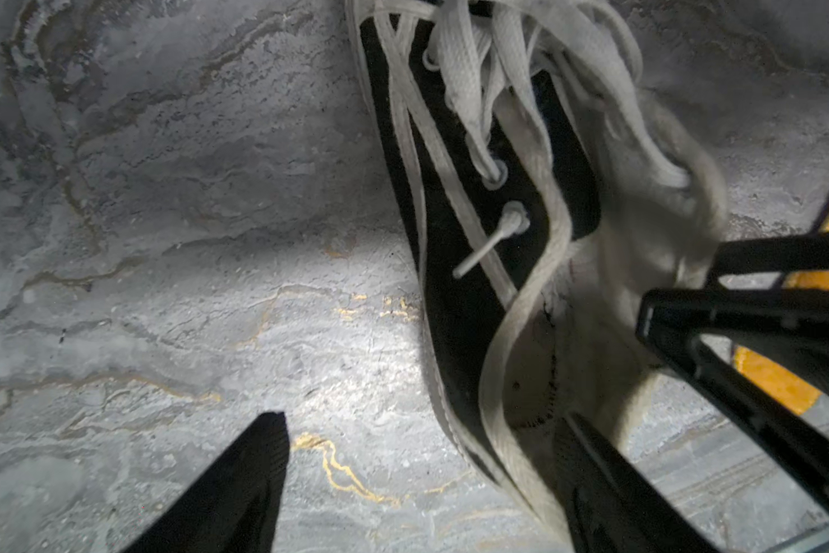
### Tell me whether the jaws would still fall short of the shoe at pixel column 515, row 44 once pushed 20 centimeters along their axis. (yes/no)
No

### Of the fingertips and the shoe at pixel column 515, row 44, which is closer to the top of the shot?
The shoe at pixel column 515, row 44

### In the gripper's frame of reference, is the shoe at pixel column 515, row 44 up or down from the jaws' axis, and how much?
Up: 0.081 meters

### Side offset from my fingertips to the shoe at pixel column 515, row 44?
Right: 0.032 meters

